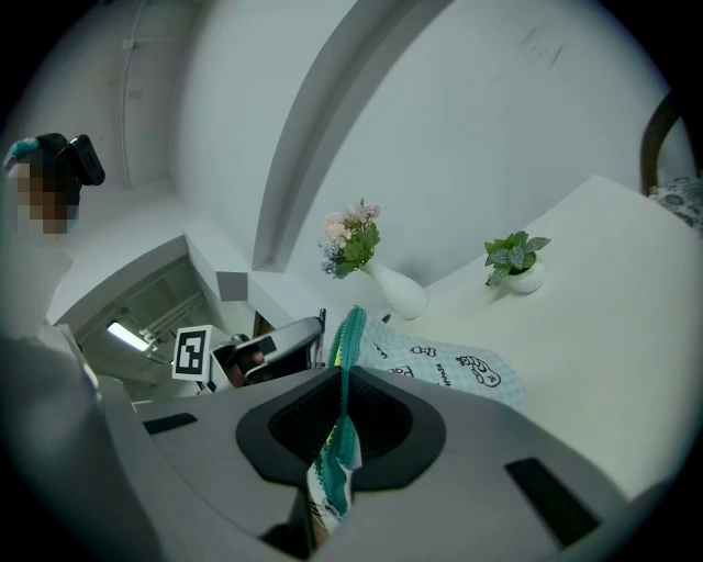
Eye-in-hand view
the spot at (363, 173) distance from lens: 53.3cm.
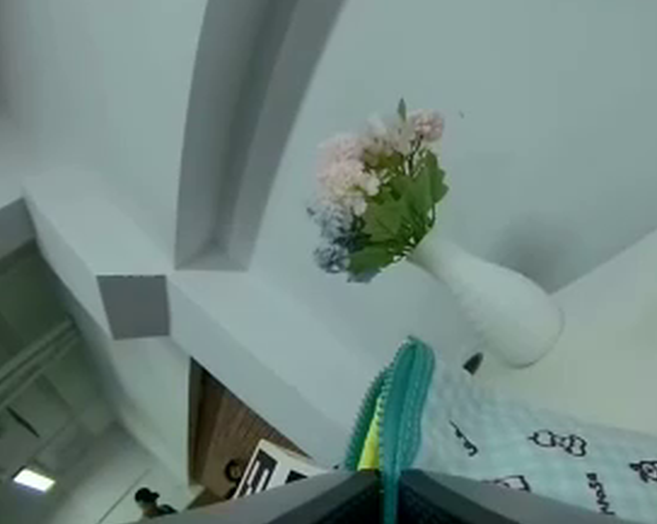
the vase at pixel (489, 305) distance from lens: 38.4cm.
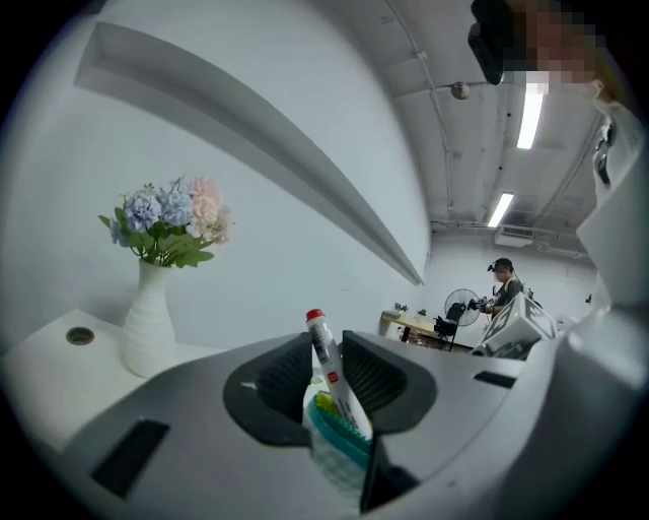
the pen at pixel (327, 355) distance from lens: 10.3cm.
